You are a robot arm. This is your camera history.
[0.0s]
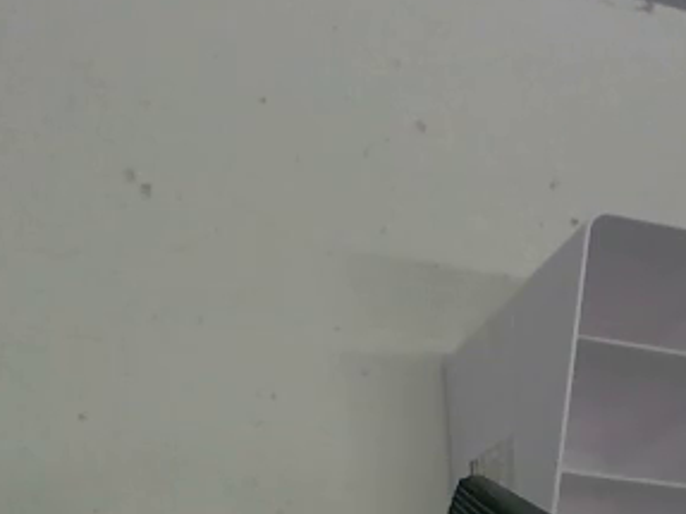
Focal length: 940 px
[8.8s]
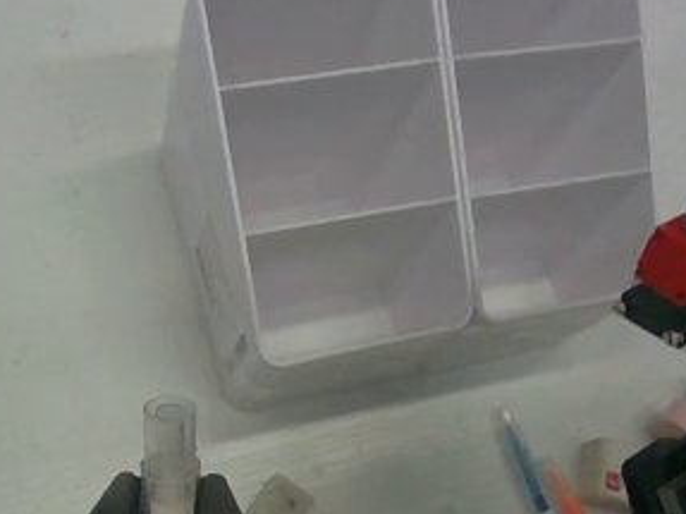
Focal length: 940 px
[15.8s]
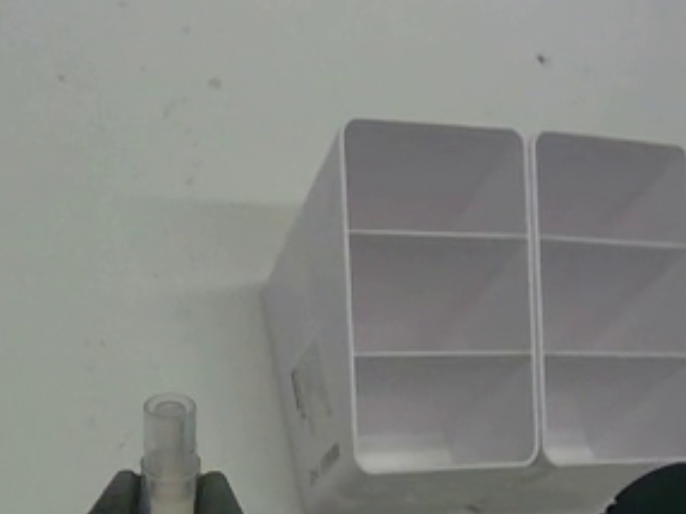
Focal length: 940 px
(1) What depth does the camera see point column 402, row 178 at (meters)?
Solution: Around 0.466 m
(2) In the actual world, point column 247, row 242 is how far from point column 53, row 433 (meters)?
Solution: Around 0.166 m
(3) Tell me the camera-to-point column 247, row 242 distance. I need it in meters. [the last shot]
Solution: Around 0.542 m
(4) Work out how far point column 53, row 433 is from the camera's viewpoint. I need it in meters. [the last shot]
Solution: Around 0.431 m
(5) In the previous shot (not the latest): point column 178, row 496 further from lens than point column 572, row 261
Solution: No
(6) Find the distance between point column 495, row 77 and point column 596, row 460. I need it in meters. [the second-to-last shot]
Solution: Around 0.183 m
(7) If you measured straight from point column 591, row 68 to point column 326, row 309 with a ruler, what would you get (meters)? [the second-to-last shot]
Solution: Around 0.155 m
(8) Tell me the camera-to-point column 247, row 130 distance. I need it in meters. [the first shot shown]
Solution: Around 0.531 m
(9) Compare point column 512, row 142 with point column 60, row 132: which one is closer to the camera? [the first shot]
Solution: Point column 60, row 132
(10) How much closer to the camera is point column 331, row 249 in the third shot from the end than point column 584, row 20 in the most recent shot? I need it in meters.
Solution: 0.276 m
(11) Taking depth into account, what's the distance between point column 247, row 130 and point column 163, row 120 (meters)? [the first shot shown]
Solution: Around 0.048 m
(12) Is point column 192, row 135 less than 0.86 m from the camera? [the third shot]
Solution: Yes
